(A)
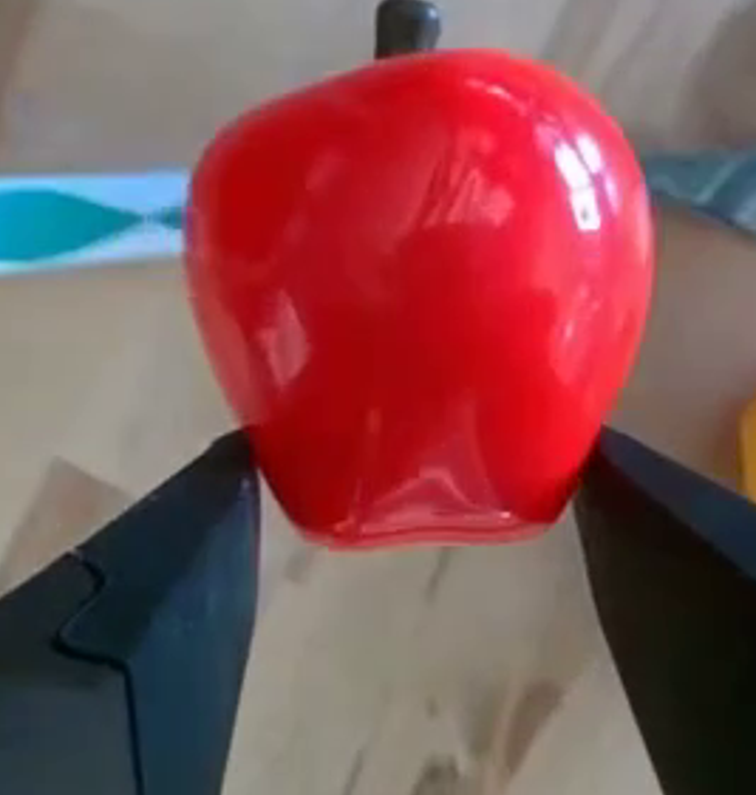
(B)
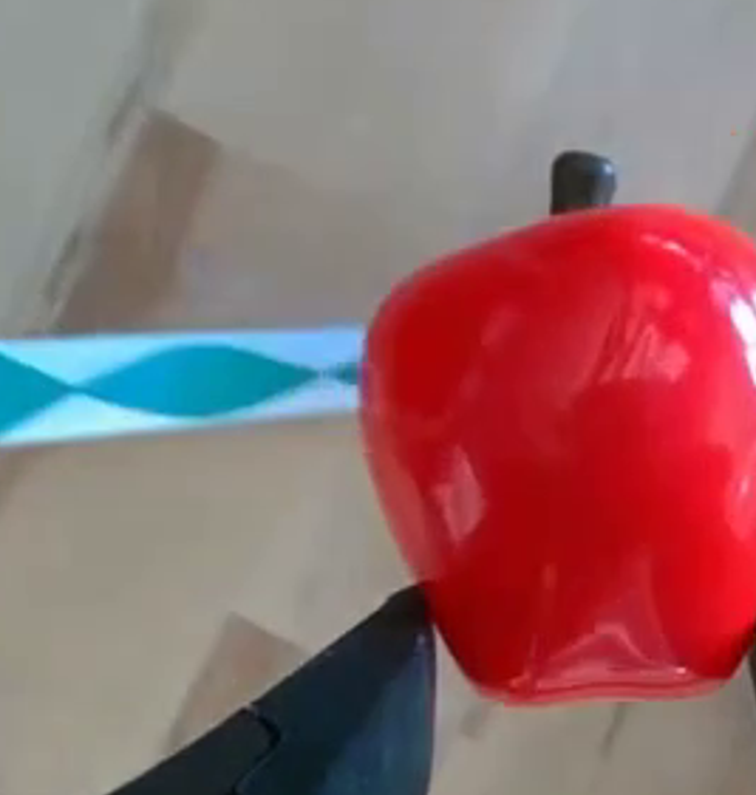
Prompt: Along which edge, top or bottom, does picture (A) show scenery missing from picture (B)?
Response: Bottom

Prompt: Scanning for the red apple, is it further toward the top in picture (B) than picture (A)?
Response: No

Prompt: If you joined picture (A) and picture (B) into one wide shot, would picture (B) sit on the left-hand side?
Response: Yes

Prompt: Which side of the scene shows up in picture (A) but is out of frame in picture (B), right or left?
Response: Right

